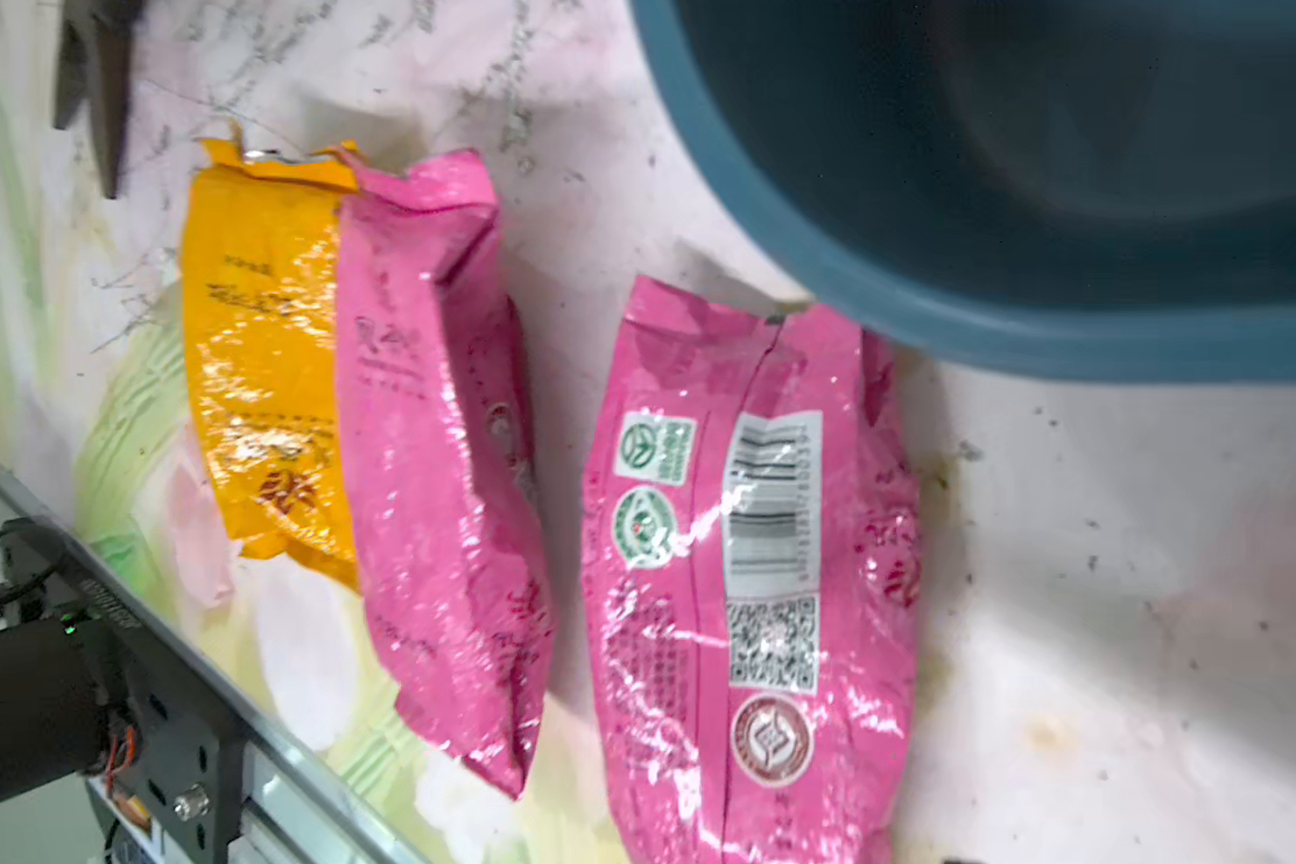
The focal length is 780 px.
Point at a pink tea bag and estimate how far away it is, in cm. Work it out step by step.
Pixel: (751, 492)
Endpoints: (588, 612), (913, 630)
Span in pixels = √((913 - 588)² + (630 - 612)²) = 325 px
Physical span ≈ 6.1 cm
Depth = focal length × physical span / span in pixels = 780 × 6.1 / 325 = 14.6 cm
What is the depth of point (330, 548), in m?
0.22
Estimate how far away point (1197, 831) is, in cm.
13.0
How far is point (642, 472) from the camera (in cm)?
14.3
